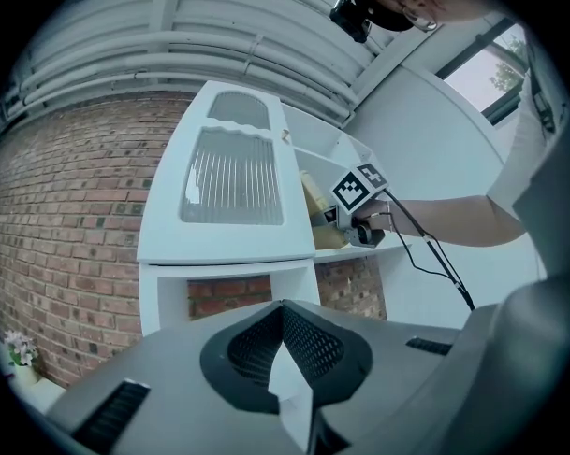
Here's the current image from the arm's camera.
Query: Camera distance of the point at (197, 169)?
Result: about 232 mm
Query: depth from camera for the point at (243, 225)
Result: about 231 mm
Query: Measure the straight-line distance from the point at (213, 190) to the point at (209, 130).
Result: about 175 mm
